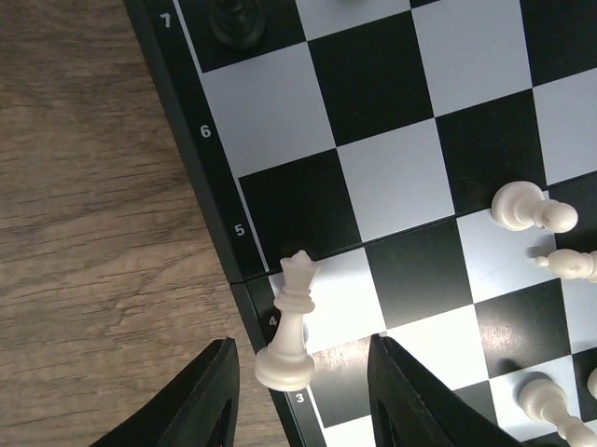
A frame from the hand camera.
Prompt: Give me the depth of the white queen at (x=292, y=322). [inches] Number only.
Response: 4.5

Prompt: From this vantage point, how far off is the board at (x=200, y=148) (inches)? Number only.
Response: 4.3

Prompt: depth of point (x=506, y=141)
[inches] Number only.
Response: 4.5

